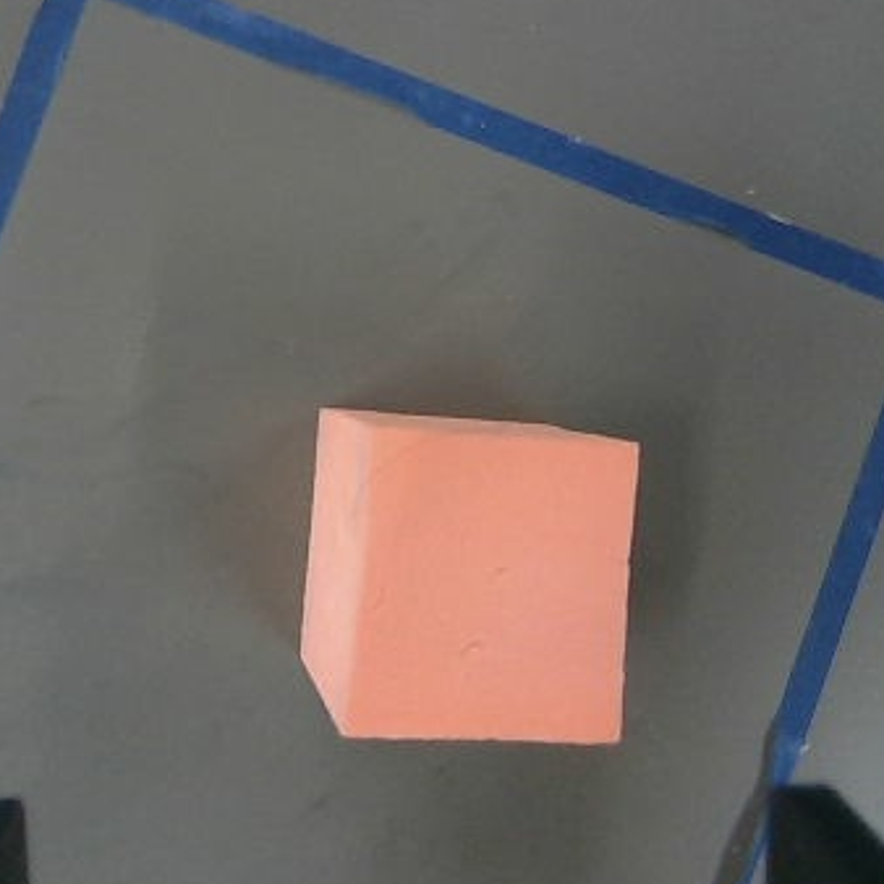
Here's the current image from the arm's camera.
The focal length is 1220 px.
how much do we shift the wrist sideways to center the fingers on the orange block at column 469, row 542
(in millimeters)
22 millimeters right.
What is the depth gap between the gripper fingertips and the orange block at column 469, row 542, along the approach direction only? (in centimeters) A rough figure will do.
About 9 centimeters.
